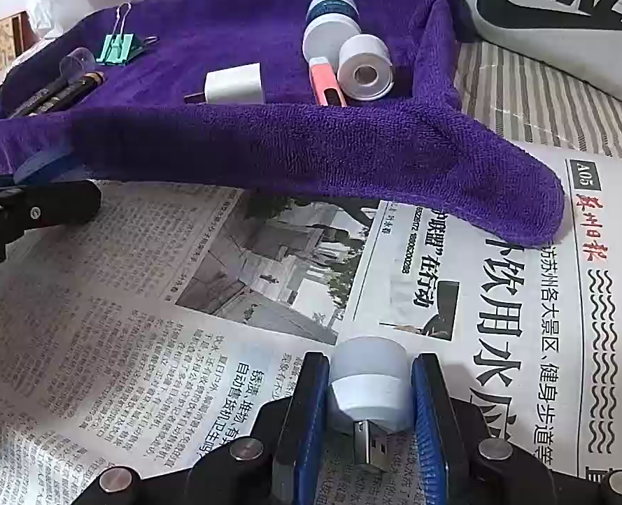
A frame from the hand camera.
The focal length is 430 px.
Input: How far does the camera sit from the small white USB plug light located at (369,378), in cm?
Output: 10.4 cm
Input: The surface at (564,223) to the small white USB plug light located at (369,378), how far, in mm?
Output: 106 mm
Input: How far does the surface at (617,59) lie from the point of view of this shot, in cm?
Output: 20.0 cm
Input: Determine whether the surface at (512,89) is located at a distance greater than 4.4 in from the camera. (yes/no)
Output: Yes
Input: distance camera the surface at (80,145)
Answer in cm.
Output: 18.8 cm
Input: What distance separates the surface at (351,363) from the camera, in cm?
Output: 10.9 cm
